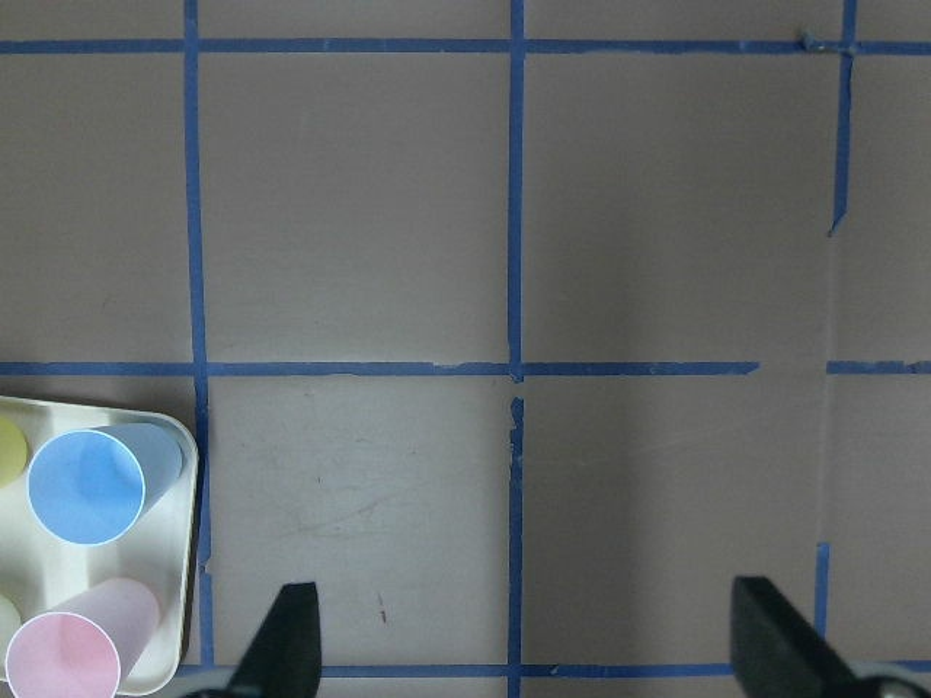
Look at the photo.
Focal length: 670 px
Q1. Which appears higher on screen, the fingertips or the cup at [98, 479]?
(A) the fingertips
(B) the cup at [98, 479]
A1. B

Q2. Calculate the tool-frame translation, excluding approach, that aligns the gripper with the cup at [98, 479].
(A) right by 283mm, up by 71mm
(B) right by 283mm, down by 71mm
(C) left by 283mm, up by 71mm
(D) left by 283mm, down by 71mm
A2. D

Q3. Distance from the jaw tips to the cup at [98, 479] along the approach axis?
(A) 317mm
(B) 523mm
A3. A

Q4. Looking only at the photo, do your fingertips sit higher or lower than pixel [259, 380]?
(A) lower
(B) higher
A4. A

